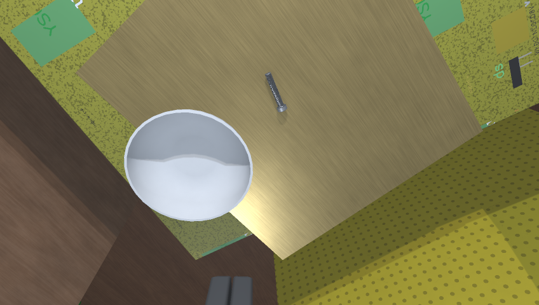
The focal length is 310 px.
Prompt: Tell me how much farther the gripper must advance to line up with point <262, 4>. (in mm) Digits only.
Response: 296

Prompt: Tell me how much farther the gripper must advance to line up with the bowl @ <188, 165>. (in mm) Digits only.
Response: 285

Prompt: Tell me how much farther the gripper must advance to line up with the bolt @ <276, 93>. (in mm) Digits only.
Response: 286

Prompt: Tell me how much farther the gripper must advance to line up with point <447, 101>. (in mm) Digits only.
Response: 304

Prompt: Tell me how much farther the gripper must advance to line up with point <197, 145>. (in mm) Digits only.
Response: 286

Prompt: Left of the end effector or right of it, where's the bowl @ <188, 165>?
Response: left

